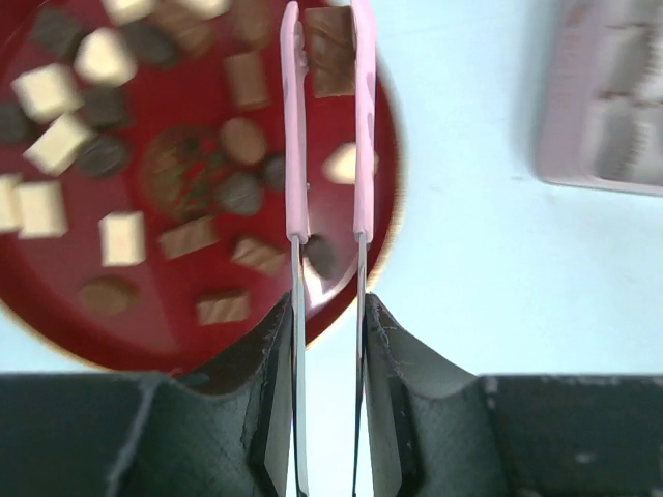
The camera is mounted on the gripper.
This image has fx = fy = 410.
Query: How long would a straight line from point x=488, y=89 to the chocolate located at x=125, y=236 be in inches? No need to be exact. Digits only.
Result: 12
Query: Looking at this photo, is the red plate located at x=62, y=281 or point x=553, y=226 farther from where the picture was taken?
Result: point x=553, y=226
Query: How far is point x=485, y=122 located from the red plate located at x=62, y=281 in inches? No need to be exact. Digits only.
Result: 13
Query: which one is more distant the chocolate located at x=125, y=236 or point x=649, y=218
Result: point x=649, y=218
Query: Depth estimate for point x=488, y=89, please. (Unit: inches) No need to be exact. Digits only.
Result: 12
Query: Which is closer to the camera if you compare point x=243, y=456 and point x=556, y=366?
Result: point x=243, y=456
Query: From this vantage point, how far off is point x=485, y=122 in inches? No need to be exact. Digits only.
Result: 13
